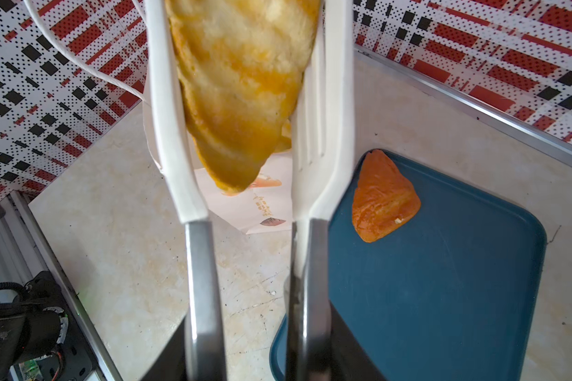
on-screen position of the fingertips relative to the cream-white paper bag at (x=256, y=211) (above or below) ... Below.
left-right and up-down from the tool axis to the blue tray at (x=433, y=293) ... Right: 25.2 cm / down: 20.2 cm.
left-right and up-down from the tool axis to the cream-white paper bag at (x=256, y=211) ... Right: 0.2 cm / down: 8.4 cm.
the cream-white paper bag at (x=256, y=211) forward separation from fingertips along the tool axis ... 18.1 cm.
